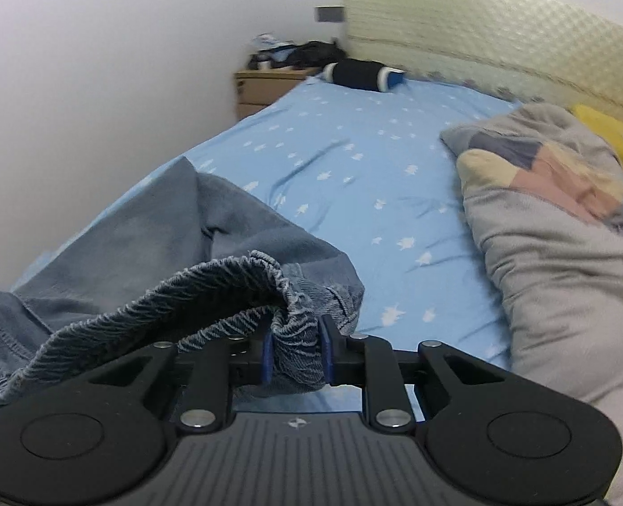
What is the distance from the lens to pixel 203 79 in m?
1.253

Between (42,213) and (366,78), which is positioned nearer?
(42,213)

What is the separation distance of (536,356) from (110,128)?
1335 millimetres

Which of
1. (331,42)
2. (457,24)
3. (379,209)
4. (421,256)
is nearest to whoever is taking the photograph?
(421,256)

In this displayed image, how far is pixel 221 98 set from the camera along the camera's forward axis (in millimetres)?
1391

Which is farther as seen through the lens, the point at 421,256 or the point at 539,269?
the point at 421,256

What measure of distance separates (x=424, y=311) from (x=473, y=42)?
3.988 feet

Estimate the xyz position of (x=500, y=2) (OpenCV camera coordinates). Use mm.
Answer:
(759, -963, 846)

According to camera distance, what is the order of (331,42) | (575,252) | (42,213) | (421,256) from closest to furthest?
(575,252) → (421,256) → (42,213) → (331,42)

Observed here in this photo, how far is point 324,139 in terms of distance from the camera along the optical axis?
2.720 feet

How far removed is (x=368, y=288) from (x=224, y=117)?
1318mm

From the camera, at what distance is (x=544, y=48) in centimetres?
85.5

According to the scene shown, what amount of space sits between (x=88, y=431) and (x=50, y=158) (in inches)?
46.76

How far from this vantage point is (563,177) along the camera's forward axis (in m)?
0.473

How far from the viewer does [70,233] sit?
990 mm

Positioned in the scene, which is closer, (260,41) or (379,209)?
(379,209)

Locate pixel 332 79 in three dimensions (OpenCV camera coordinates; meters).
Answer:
(0.091, -0.718, 1.231)

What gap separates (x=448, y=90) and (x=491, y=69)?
0.224m

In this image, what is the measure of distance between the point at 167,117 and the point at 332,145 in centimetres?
81.0

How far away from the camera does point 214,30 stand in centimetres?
117.1

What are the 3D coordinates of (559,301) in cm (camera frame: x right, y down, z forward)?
(29.5, 6.1, 30.7)

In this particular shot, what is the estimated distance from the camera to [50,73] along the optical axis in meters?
0.682

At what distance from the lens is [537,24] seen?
0.812 metres
